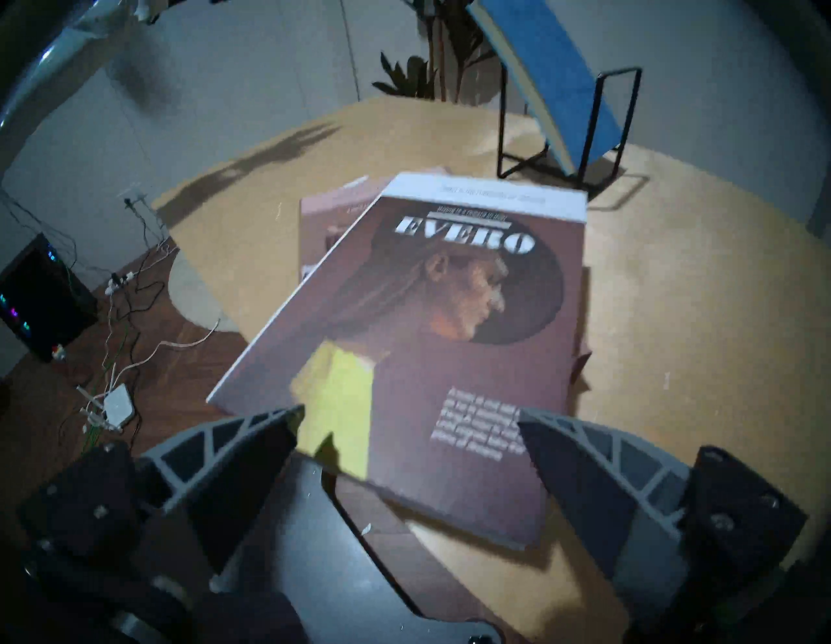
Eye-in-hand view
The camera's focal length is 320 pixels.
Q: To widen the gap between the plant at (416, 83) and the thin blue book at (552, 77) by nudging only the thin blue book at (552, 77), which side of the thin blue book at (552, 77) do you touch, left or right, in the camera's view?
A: left
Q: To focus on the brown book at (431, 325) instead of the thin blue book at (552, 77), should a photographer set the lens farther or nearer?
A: nearer
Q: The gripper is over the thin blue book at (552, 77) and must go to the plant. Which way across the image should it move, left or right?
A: left
